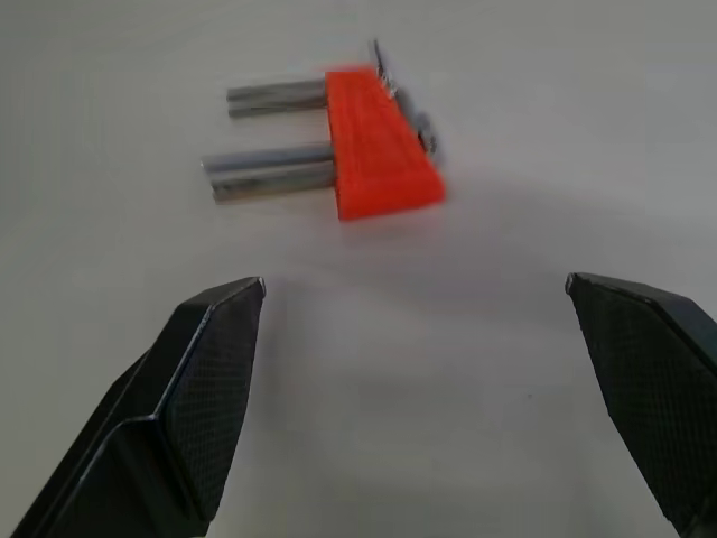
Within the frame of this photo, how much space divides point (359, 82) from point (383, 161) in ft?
0.107

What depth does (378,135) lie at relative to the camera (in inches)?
5.28

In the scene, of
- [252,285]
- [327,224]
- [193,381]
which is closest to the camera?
[193,381]

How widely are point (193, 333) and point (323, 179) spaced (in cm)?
8.2

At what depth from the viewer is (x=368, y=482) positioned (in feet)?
0.333

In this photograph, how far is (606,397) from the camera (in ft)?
0.281

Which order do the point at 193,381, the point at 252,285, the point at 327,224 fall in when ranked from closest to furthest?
the point at 193,381 < the point at 252,285 < the point at 327,224

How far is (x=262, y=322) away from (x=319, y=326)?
15 mm

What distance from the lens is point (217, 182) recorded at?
130 millimetres

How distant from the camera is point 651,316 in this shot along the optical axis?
2.81 inches

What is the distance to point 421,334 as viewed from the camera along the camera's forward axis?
0.403 ft

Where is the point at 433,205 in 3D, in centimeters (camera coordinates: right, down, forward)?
(2.6, -2.1, 14.2)

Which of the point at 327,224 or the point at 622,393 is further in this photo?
the point at 327,224

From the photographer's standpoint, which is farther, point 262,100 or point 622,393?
point 262,100

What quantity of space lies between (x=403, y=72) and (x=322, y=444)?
0.424ft

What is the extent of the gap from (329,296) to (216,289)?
4.0 cm

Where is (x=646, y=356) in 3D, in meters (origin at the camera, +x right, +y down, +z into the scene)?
(0.049, 0.015, 0.073)

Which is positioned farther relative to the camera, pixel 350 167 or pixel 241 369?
pixel 350 167

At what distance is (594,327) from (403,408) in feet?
0.161

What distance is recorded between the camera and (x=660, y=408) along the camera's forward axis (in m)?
0.069

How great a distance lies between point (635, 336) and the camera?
76 millimetres

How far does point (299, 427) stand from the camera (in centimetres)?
10.3

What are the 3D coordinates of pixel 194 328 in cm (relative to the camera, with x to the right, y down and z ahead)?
(-2.5, 0.9, 6.9)
